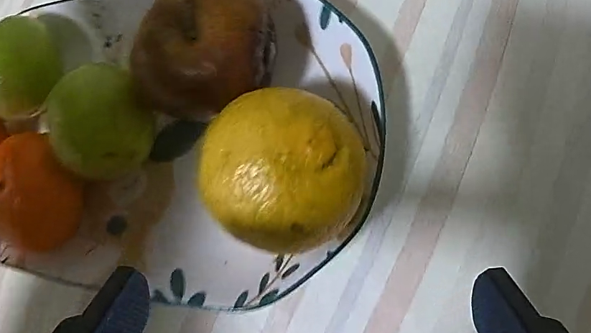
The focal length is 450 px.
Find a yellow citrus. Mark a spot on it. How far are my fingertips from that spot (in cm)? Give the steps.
Where the fingertips would meet: pixel (312, 274), depth: about 12.9 cm
Yellow citrus: pixel (284, 170), depth: about 14.4 cm
Forward = object depth - fingertip depth = 14.4 - 12.9 = 1.5 cm
Right of the fingertips: about -0.9 cm
Down from the fingertips: about -3.1 cm
Straight-line distance = sqrt(forward^2 + right^2 + down^2) = sqrt(1.5^2 + (-0.9)^2 + (-3.1)^2) = 3.6 cm
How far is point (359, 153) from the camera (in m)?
0.157
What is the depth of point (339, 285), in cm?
20.1
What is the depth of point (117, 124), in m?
0.180
